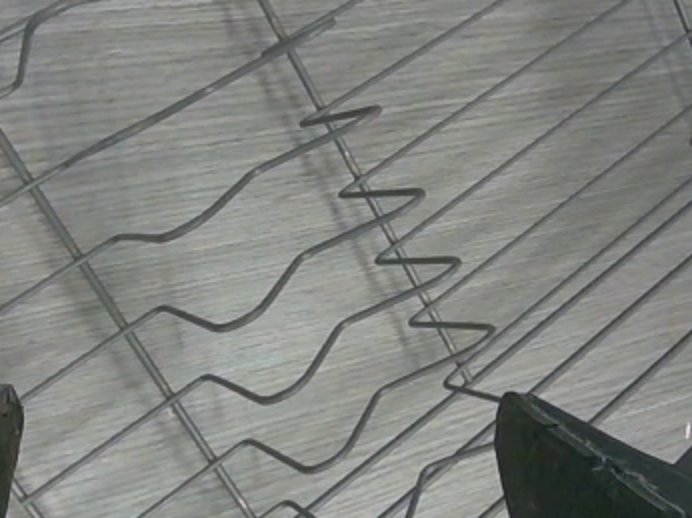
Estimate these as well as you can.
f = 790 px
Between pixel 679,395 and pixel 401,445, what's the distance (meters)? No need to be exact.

~0.17 m

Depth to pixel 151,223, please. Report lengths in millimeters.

Depth: 298 mm.

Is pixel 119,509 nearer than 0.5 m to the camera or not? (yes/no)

Yes

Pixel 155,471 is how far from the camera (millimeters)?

300 mm, roughly.

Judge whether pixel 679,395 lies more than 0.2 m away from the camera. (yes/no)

Yes

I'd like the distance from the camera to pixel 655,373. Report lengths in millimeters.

415 mm or so.

